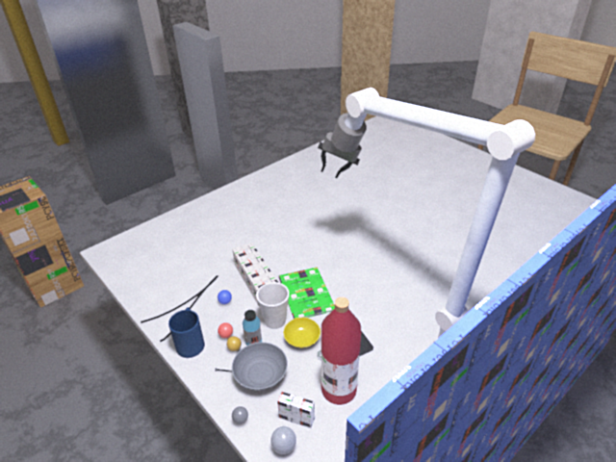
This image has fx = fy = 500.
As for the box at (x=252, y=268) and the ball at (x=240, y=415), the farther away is the box.
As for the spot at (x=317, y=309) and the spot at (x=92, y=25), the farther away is the spot at (x=92, y=25).
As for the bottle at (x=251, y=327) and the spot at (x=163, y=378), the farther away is the spot at (x=163, y=378).
